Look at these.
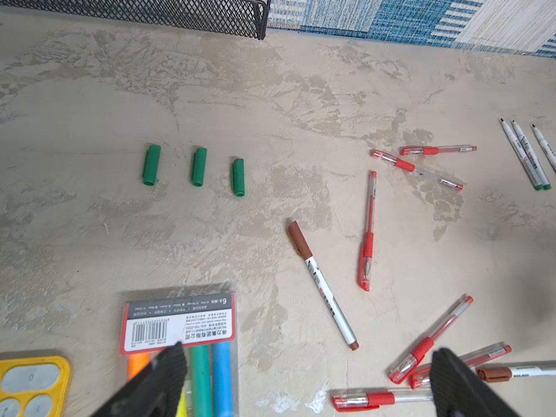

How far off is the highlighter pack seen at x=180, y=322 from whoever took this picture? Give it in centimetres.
26.1 cm

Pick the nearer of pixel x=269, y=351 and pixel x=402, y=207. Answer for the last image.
Pixel x=269, y=351

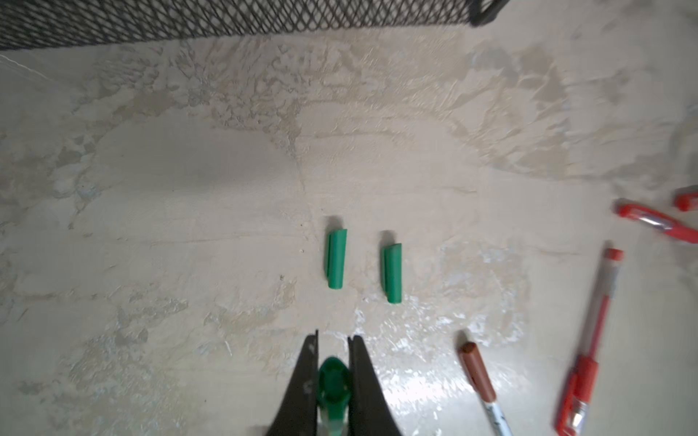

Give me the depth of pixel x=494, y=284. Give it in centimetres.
20.1 cm

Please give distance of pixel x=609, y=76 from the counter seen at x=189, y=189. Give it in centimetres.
36.3 cm

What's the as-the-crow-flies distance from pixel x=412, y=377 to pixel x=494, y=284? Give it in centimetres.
9.8 cm

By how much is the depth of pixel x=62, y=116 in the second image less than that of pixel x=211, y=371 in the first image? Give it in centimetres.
7.4 cm

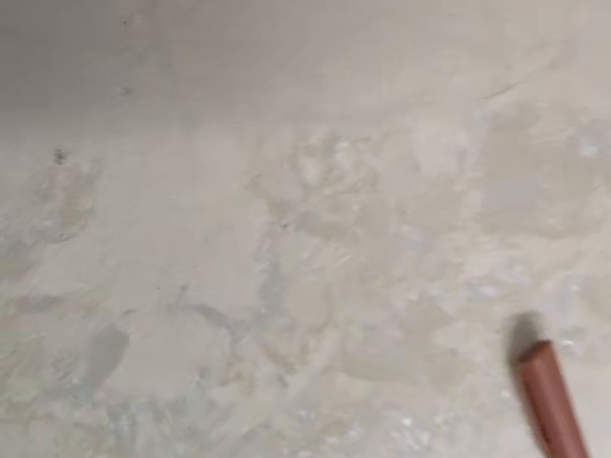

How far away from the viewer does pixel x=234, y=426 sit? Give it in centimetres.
20.7 cm

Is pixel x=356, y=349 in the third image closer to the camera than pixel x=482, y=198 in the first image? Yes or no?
Yes

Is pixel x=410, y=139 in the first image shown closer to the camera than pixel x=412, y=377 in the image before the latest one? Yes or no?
No

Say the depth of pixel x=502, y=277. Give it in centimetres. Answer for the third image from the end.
35.8 cm

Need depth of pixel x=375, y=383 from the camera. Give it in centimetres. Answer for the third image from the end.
28.5 cm

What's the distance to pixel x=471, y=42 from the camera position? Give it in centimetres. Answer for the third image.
20.2 cm

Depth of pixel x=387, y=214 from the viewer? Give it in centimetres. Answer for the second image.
19.8 cm

